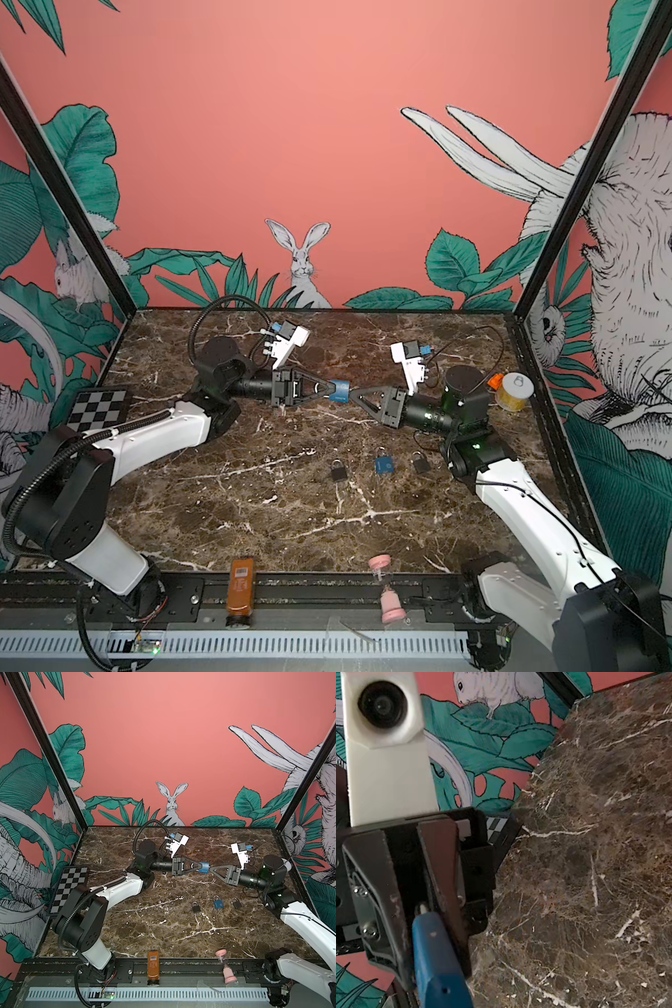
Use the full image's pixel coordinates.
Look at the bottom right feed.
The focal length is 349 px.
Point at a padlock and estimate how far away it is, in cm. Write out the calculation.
Position in the image: (439, 977)
Edge pixels: (419, 1004), (470, 993)
Size in the image = √((470 − 419)² + (1004 − 993)²) = 52 px
Actual size ≈ 1.4 cm
Depth = focal length × actual size ÷ size in the image = 349 × 1.4 ÷ 52 = 9.4 cm
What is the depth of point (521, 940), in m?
0.539
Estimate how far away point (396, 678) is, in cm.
15.0
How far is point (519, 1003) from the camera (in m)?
0.477
